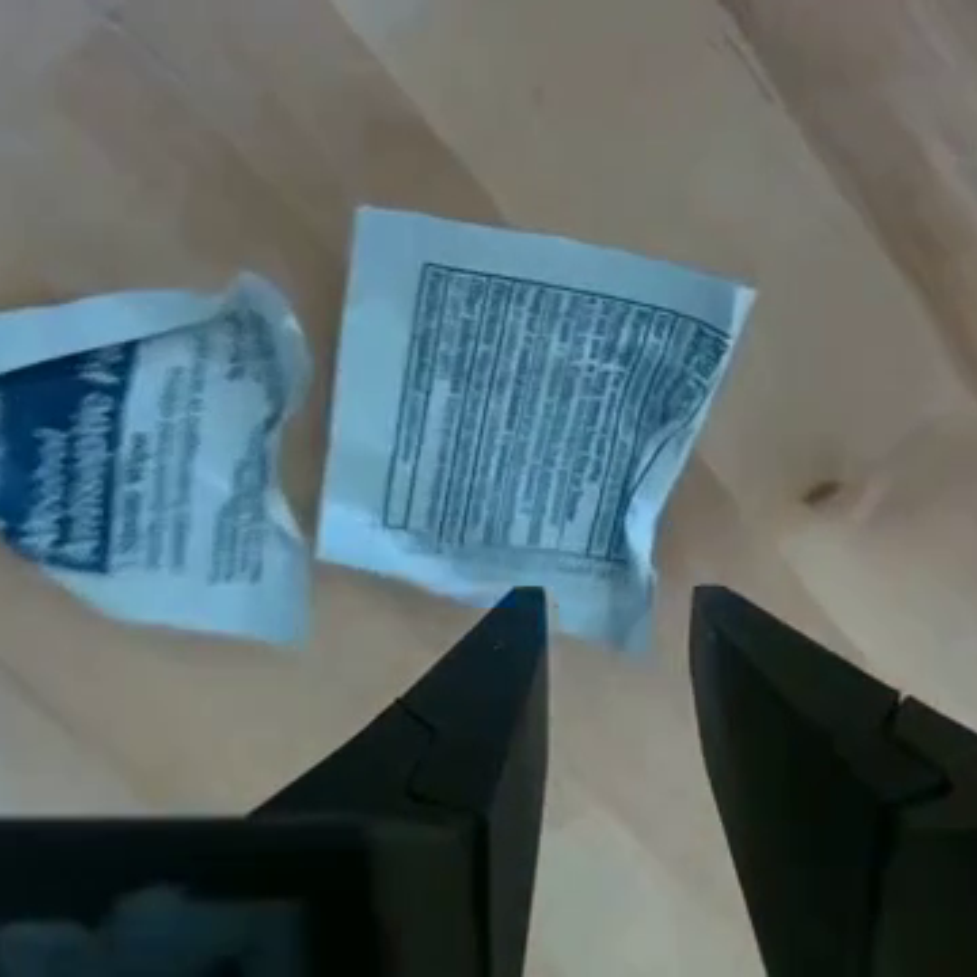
In the camera image, which way does the gripper travel when it goes straight from the grey-printed packet at [601, 587] over to the crumpled blue-printed packet at [112, 465]: right or left? Return JSON. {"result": "left"}
If a push sent the grey-printed packet at [601, 587] sliding away from the crumpled blue-printed packet at [112, 465], which direction would it head from the camera's viewpoint, right or left? Return JSON. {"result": "right"}
